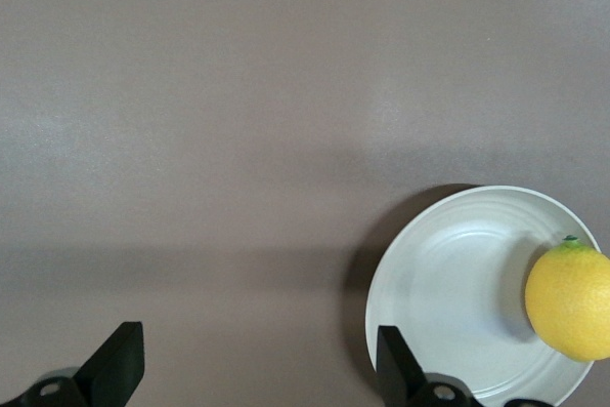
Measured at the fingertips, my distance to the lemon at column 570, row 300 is 23.6 centimeters.
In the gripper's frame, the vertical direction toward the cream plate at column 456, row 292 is down.
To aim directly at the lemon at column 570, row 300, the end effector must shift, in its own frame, down.
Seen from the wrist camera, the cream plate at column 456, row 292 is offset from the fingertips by 14.8 centimeters right.
